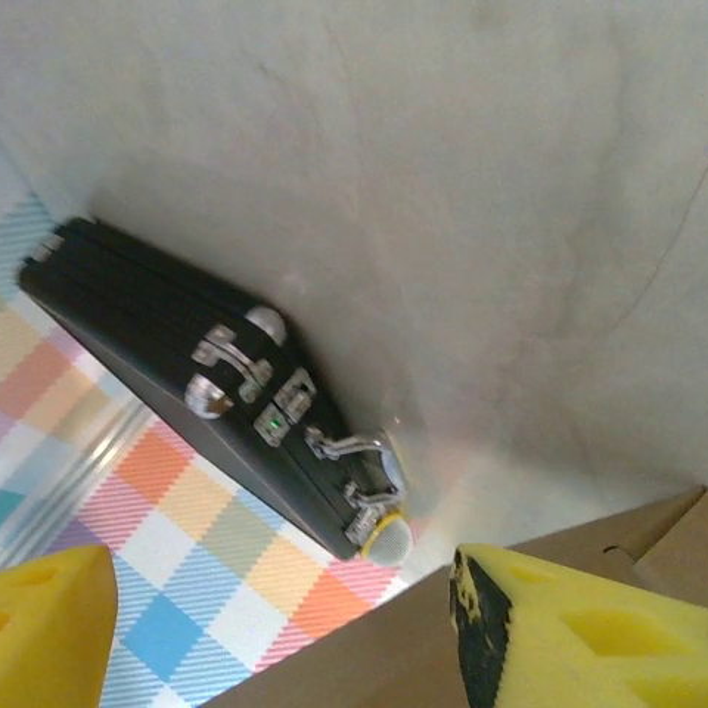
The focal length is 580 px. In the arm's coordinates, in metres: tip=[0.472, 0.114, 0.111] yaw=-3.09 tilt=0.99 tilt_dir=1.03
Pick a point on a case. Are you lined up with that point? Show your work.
Case: at (176, 370)
Where the gripper would land if it went straight down: (580, 189)
Gap right in the image ≈ -0.098 m
Gap up in the image ≈ -0.168 m
Image right, in the arm's axes = (cos(yaw), sin(yaw)) = (cos(-3.09), sin(-3.09)) = (-0.999, -0.052)
Image up, in the arm's axes = (-sin(yaw), cos(yaw)) = (0.052, -0.999)
Move = gap right × image right + gap up × image up = -0.098 × (-0.999, -0.052) + (-0.168) × (0.052, -0.999) = (0.089, 0.173) m
Goal = tip + move = (0.472, 0.114) + (0.089, 0.173) = (0.561, 0.287) m
Distance to move = √(0.089² + 0.173²) = 0.195 m
Lined up (within 0.02 m)? 0.195 ≥ 0.02, so no
